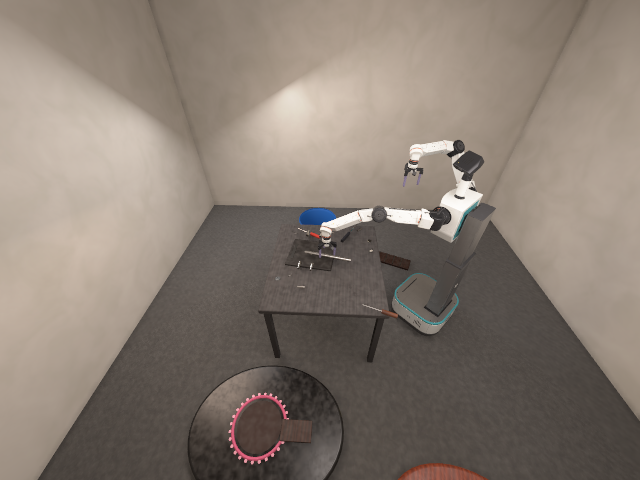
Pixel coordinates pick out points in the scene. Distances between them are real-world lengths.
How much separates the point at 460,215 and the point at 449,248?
1.84m

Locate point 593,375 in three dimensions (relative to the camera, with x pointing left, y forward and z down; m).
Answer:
(-2.282, 2.169, 1.131)

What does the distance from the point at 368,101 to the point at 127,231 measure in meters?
2.90

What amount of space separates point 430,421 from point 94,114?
348.6cm

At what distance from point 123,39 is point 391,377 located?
3735mm

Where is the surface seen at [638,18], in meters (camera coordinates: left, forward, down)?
(-2.458, 2.006, -1.709)

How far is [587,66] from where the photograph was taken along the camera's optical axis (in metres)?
2.40

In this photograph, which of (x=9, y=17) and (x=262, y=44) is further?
(x=262, y=44)

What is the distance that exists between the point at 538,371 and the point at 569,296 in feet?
2.83

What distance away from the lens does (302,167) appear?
3.66 m

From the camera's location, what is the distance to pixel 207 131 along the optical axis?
339.5 cm

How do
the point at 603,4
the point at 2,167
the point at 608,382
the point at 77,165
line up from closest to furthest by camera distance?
1. the point at 2,167
2. the point at 77,165
3. the point at 608,382
4. the point at 603,4

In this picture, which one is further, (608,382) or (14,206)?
(608,382)

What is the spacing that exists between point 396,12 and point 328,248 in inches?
95.17

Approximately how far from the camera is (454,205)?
1.72m

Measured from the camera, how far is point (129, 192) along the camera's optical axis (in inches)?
94.86

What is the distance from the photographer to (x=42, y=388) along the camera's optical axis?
1719mm

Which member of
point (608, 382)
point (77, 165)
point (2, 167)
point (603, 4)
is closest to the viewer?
point (2, 167)

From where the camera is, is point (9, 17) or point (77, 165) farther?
point (77, 165)

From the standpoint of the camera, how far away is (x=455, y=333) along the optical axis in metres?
2.46

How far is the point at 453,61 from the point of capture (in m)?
2.77

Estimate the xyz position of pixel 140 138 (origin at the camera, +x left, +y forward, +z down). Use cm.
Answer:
(174.6, 252.8, -98.7)

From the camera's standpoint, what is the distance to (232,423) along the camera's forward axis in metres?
1.88
